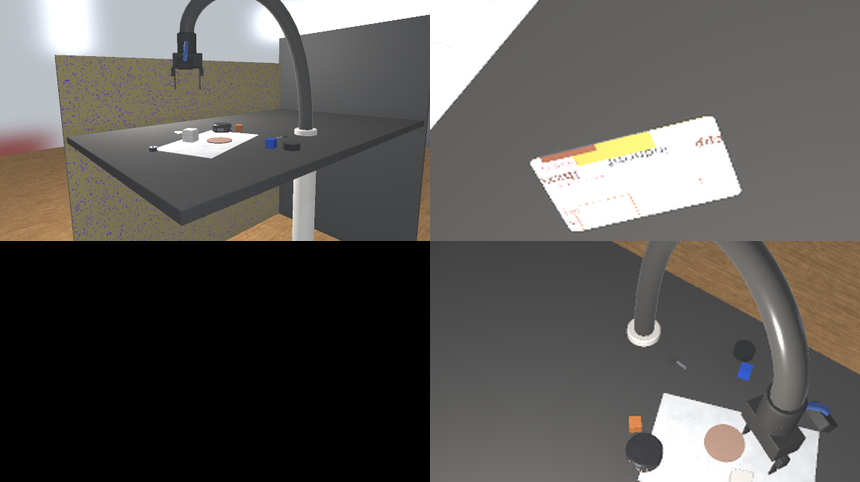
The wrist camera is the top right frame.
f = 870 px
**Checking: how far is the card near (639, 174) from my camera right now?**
Approx. 40.2 cm

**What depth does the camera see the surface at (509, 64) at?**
Approx. 35.6 cm

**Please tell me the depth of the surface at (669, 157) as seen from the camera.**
Approx. 39.5 cm

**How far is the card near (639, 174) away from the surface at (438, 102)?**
Approx. 9.6 cm

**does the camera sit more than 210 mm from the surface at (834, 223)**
Yes

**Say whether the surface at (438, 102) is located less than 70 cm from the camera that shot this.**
Yes

